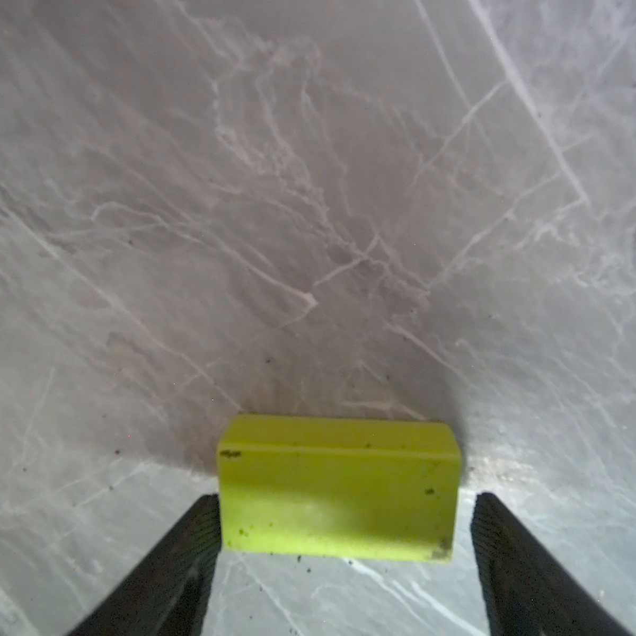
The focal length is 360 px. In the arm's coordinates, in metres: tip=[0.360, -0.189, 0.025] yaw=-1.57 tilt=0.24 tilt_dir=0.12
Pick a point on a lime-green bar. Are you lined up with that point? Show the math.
Lime-green bar: pixel (338, 489)
Spot straight below the gripper: (344, 518)
Offset right in the image: about -0.002 m
Offset up in the image: about 0.011 m
Image right, in the arm's axes = (cos(yaw), sin(yaw)) = (cos(-1.57), sin(-1.57)) = (0.001, -1.000)
Image up, in the arm's axes = (-sin(yaw), cos(yaw)) = (1.000, 0.001)
Move = offset right * image right + offset up * image up = -0.002 * (0.001, -1.000) + 0.011 * (1.000, 0.001) = (0.011, 0.002) m
Goal = tip + move = (0.360, -0.189) + (0.011, 0.002) = (0.371, -0.187) m
Distance to move = sqrt(0.011^2 + 0.002^2) = 0.011 m
Lined up (within 0.02 m)? 0.011 < 0.02, so yes
